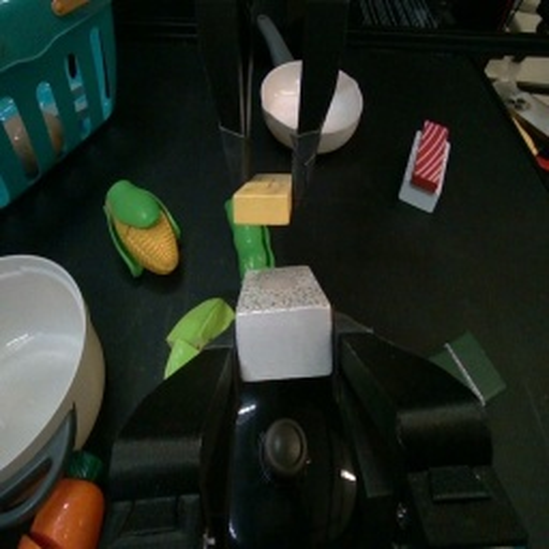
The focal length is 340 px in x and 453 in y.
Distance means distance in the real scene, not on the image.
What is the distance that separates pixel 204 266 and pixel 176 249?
31 mm

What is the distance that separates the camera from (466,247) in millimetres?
351

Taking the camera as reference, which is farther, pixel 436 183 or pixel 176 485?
pixel 436 183

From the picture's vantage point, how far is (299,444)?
0.699 feet

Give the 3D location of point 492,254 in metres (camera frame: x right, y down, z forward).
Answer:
(0.226, -0.018, 0.348)

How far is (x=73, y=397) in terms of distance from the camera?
19.9 cm

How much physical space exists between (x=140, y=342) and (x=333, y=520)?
18.4cm

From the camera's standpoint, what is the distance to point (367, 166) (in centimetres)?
40.6

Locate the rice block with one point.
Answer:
[286,322]

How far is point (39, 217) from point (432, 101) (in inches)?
19.98

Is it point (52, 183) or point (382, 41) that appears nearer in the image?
point (52, 183)

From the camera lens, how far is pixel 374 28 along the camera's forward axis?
22.14 inches

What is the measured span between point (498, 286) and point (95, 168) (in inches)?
17.36

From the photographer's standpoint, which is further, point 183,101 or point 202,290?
point 183,101

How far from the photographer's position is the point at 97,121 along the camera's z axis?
40.3 centimetres

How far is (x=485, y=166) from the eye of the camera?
0.42 m

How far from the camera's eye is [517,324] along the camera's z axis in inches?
12.16

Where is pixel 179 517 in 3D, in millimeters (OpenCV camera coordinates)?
(-20, 38, 70)
